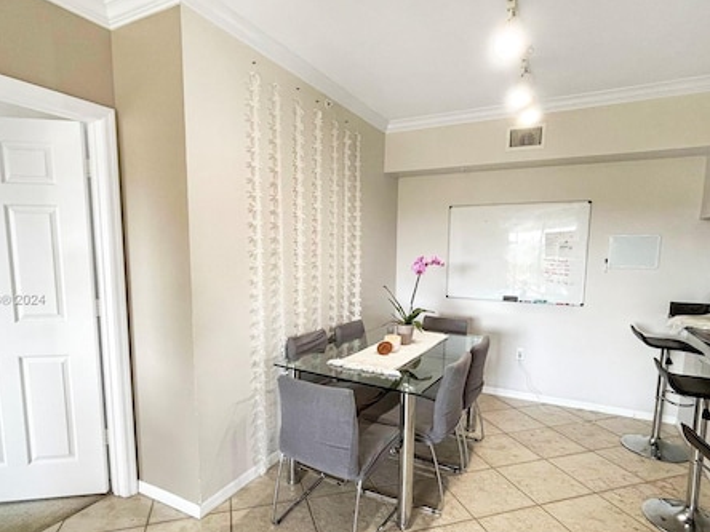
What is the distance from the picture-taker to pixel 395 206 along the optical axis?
4.28 metres

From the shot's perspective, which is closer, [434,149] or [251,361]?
[251,361]

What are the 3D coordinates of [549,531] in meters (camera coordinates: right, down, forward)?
(0.99, 1.35, 1.95)

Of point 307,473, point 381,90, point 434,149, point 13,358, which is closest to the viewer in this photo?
point 13,358

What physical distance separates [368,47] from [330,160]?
2.70 feet

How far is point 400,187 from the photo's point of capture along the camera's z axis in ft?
14.1

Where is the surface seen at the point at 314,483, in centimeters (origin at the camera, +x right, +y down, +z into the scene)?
(-25, 133, 235)

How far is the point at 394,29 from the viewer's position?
7.66ft

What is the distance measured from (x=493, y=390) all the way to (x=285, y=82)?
10.7 feet

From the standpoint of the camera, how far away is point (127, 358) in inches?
85.4

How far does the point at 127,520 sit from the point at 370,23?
9.59 feet

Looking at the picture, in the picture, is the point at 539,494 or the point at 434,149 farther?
the point at 434,149

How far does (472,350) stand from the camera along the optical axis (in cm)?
241

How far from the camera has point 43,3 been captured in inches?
75.5

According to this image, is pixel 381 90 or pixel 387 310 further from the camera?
pixel 387 310

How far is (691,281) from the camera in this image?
10.5 ft

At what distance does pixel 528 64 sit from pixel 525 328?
7.32ft

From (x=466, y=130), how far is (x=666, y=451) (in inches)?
114

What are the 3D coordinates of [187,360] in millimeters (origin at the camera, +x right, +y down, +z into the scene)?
(-853, 490, 2017)

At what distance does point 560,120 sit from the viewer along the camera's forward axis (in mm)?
3315

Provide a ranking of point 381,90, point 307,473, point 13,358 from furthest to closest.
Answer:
point 381,90 > point 307,473 > point 13,358

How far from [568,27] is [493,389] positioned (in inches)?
118

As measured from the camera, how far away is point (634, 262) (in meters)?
3.36
